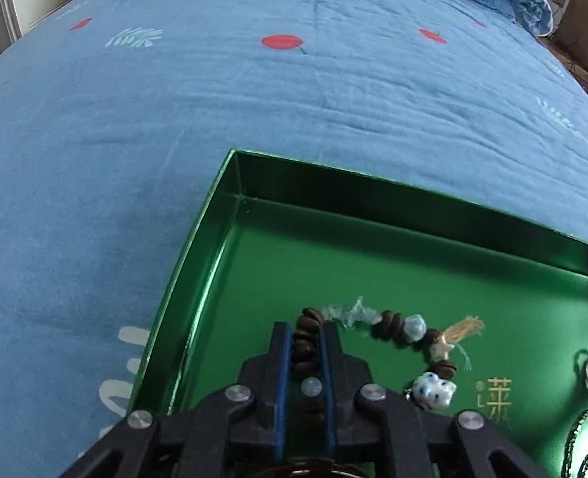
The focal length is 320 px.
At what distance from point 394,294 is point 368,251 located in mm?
25

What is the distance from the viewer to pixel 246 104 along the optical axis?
0.714 feet

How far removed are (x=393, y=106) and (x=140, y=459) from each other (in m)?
0.268

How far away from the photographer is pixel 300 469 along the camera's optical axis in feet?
0.308

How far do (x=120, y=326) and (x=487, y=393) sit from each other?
0.173 meters

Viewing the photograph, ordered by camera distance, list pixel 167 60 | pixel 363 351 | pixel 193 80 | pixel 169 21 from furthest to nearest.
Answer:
pixel 169 21 > pixel 167 60 > pixel 193 80 > pixel 363 351

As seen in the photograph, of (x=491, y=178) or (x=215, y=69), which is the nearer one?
(x=491, y=178)

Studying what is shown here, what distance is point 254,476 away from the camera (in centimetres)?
9.3

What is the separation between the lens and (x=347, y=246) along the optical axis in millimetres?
155

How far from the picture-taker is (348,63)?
0.272 m

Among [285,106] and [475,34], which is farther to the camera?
[475,34]

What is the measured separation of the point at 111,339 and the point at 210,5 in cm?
45.2

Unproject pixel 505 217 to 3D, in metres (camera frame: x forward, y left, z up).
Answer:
(0.138, -0.108, 0.011)

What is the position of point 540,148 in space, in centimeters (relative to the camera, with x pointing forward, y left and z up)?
(24.8, -25.2, 9.5)

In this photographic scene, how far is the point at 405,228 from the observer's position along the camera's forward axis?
160 mm

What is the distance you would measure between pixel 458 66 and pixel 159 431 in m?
0.436

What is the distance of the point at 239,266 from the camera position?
14.7cm

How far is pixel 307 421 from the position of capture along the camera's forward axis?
107 mm

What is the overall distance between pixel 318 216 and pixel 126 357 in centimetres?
11.4

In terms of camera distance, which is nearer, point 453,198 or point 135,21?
point 453,198

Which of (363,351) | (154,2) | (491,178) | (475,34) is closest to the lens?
(363,351)

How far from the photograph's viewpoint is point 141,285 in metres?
0.139

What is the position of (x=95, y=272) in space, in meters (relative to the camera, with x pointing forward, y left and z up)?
(0.140, 0.101, -0.016)
